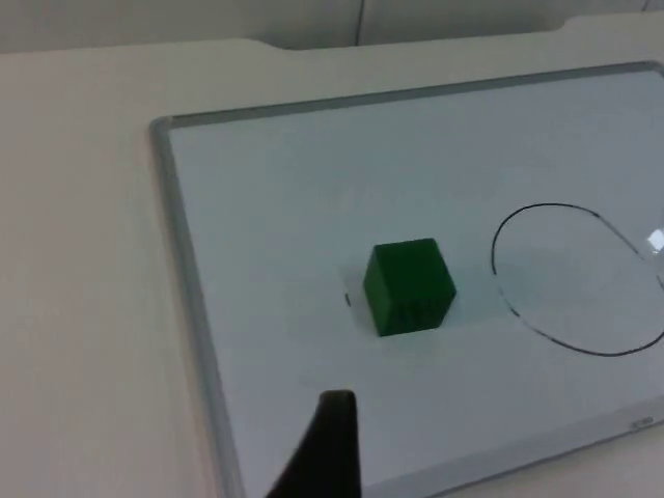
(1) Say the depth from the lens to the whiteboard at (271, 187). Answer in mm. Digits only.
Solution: 554
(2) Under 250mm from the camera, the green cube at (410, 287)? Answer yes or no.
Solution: No
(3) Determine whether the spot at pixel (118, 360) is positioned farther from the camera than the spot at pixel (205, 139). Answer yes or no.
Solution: No
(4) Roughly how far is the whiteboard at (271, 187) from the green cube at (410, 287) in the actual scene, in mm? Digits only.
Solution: 180
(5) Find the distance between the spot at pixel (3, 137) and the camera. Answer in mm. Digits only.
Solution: 556
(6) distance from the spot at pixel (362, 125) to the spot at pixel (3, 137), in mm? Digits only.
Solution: 321
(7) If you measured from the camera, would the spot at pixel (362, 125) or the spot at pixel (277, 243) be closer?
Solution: spot at pixel (277, 243)
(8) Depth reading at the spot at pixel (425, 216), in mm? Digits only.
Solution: 554
